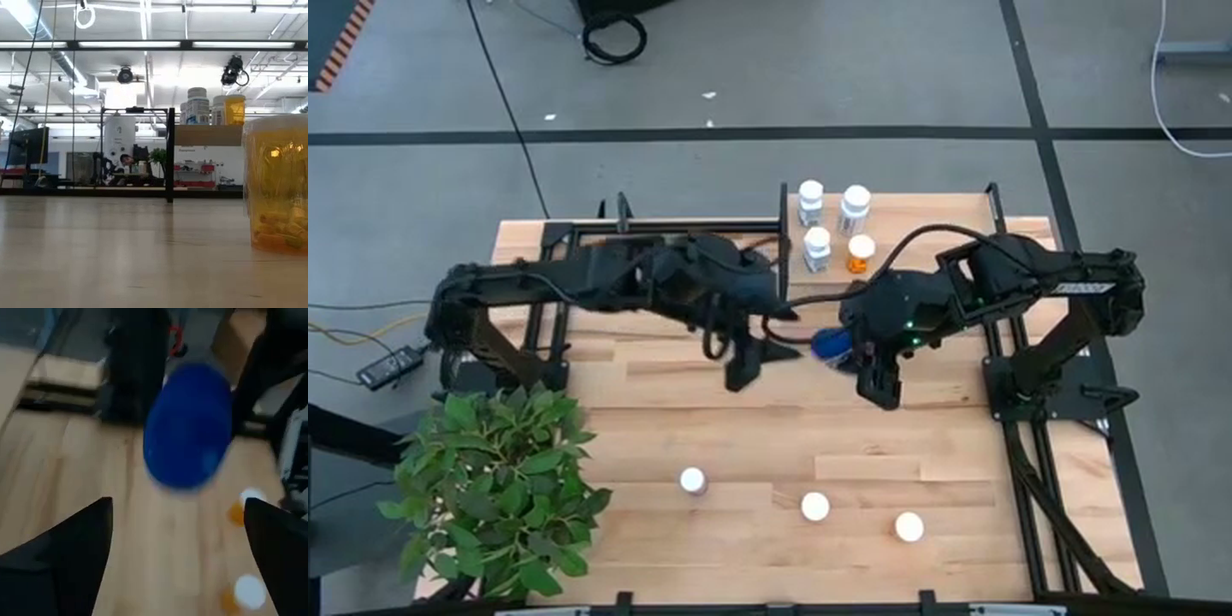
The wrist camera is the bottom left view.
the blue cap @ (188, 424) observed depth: 13.1 centimeters.
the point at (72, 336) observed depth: 227.9 centimeters.
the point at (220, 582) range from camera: 45.8 centimeters.
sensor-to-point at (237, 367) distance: 213.9 centimeters.
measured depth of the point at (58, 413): 61.7 centimeters.
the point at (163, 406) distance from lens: 13.4 centimeters.
